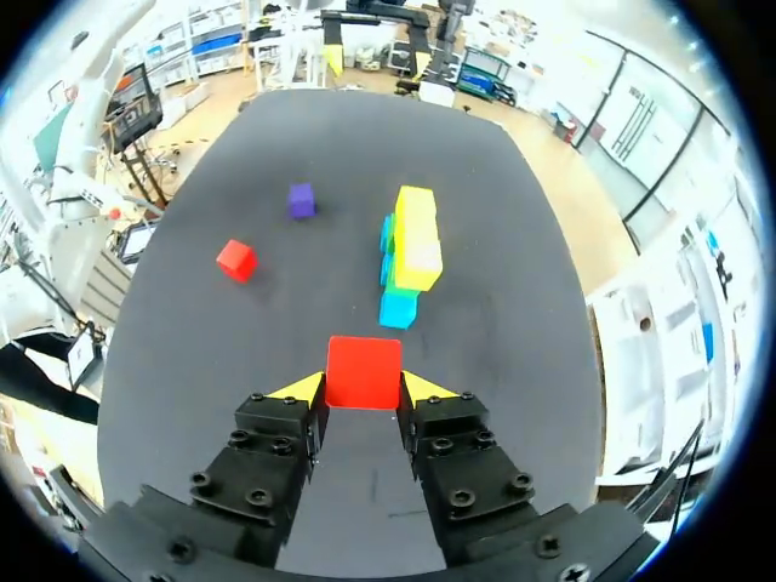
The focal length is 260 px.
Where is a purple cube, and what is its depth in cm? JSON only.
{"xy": [300, 197], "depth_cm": 28.5}
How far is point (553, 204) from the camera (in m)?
1.722
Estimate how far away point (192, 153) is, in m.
1.512
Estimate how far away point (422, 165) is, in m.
0.395
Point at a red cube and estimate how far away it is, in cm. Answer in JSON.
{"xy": [361, 364], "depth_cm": 10.0}
